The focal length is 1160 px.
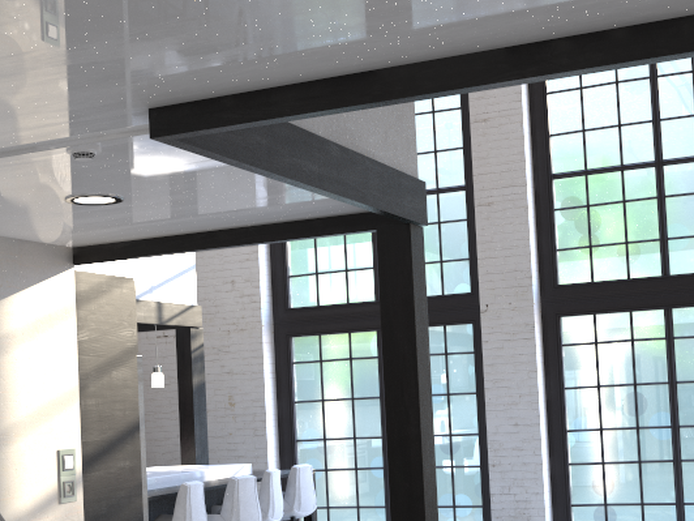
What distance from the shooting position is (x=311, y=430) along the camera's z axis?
41.1ft

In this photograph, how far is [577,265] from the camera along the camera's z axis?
1147cm

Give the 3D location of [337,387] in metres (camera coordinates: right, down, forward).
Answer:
(-0.11, 1.37, 12.43)

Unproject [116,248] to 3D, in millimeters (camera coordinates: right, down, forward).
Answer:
(-1119, -54, 5675)

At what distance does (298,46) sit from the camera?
274cm

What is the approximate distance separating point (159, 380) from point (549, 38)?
25.2ft

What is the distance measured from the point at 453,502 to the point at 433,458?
279 inches

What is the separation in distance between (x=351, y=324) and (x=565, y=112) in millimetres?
3114

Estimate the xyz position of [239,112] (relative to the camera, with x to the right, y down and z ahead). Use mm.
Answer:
(-285, -388, 3113)

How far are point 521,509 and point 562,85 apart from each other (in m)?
4.24

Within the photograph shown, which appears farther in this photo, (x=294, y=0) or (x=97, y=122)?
(x=97, y=122)

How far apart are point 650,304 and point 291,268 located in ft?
12.9

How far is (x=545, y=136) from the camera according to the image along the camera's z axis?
11665 mm

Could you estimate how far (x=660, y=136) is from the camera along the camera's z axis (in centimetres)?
1123

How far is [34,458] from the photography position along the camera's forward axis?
5.36m

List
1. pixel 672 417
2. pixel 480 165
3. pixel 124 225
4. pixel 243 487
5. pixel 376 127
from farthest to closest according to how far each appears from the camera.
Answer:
1. pixel 480 165
2. pixel 672 417
3. pixel 243 487
4. pixel 124 225
5. pixel 376 127

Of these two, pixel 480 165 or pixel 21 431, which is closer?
pixel 21 431

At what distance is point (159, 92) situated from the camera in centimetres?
308

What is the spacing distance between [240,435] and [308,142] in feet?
29.0

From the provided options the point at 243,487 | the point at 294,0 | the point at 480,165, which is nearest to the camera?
the point at 294,0

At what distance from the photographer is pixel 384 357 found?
490 centimetres

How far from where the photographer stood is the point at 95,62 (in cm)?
280
